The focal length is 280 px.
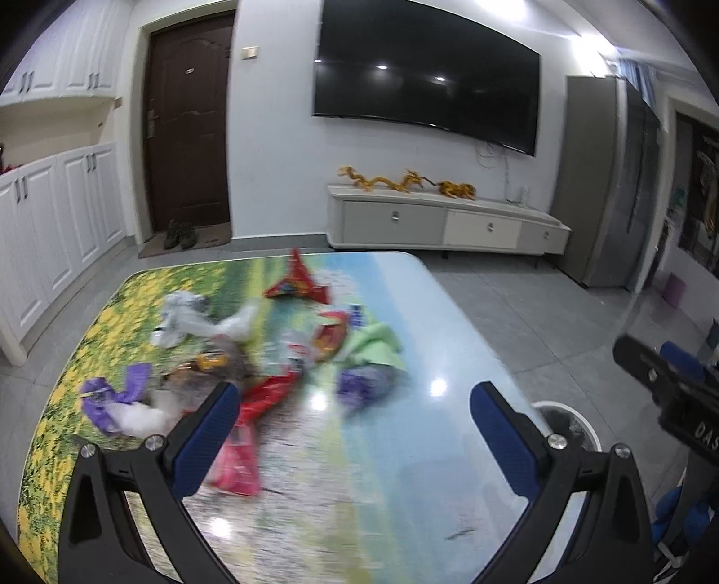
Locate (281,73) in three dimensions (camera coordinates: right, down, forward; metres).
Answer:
(-0.409, -1.267, 1.092)

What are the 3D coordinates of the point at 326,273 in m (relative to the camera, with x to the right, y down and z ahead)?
(-0.048, -0.048, 0.448)

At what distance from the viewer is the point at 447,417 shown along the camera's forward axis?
232 mm

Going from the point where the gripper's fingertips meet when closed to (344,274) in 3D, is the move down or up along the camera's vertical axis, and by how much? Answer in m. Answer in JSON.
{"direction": "up", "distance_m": 0.081}

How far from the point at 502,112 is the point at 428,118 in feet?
1.848

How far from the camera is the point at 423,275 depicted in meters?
0.465

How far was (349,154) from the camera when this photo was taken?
1.438 metres

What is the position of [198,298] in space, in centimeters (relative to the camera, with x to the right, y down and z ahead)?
(-20.0, -0.6, 31.0)

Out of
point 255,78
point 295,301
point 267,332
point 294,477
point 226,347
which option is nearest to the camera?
point 294,477

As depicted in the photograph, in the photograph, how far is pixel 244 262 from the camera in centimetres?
46.8

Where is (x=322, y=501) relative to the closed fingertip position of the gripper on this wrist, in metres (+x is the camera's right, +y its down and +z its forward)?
(-0.024, 0.110, 0.032)

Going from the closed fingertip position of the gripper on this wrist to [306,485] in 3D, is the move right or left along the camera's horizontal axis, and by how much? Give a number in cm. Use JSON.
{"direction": "left", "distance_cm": 3.7}

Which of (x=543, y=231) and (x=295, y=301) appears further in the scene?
(x=543, y=231)

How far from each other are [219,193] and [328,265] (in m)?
2.003

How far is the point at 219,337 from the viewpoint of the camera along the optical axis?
0.223 m

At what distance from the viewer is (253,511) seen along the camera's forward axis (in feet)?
0.483

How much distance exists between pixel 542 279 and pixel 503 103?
124.8cm

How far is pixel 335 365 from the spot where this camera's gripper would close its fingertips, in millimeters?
157

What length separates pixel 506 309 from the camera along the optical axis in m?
1.256

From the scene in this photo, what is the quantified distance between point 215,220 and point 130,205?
822 mm

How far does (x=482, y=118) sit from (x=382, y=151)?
70.9 cm

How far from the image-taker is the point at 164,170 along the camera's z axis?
171.5 cm

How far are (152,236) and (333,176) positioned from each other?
1725 millimetres

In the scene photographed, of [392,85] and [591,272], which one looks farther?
[591,272]

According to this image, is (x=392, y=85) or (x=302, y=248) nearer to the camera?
(x=392, y=85)

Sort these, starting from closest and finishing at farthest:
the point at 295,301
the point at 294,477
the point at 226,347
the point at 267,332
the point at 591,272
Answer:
the point at 294,477, the point at 226,347, the point at 267,332, the point at 295,301, the point at 591,272

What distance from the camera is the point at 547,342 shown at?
1042mm
